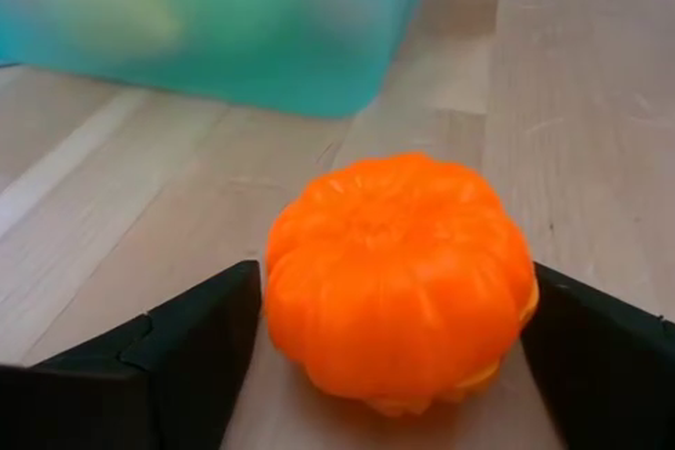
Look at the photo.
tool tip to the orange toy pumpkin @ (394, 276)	4.3 cm.
